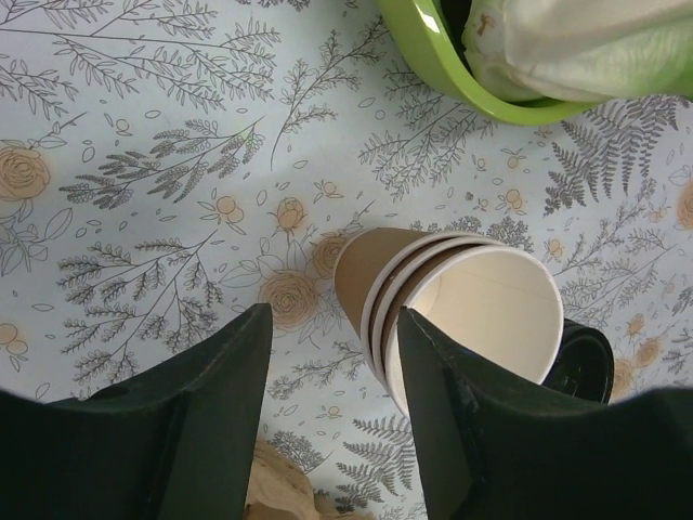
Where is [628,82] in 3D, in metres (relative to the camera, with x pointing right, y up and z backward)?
(0.124, 0.077, -0.179)

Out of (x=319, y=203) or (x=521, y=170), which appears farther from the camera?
(x=521, y=170)

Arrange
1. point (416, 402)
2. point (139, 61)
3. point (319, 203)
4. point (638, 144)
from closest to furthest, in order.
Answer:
1. point (416, 402)
2. point (139, 61)
3. point (319, 203)
4. point (638, 144)

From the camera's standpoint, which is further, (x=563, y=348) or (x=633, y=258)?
(x=633, y=258)

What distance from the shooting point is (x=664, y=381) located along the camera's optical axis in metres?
0.417

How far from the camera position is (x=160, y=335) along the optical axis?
25.6 centimetres

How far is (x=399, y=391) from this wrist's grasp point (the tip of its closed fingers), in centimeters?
4.9

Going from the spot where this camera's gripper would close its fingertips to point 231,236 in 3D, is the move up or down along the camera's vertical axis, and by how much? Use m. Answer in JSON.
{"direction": "up", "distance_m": 0.034}

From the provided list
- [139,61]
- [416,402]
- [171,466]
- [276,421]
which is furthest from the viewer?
[276,421]

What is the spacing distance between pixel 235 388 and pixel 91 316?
7.32 inches

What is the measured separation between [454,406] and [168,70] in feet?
0.735

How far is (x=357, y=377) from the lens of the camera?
30.6 cm

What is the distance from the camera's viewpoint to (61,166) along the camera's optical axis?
0.219 metres

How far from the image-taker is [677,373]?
0.420 metres

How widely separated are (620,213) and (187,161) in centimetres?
33.5

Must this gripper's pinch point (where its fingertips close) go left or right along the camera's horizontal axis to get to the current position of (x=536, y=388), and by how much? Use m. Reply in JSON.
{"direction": "right", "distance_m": 0.038}

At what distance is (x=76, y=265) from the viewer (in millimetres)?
233

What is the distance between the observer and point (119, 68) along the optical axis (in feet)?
0.710

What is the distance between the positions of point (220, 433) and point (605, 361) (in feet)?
1.021

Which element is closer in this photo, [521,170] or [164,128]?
[164,128]

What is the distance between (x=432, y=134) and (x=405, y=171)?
3.0 cm

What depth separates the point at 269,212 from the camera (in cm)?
25.8

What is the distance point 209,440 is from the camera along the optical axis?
80 millimetres

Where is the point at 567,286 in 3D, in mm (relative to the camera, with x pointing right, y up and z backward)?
(189, -19, -347)

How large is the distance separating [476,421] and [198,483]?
4.9 cm

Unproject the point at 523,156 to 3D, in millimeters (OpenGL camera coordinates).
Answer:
(133, 77, -303)

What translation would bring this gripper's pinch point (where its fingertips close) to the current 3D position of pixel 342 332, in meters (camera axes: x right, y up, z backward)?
(0.005, -0.029, -0.144)
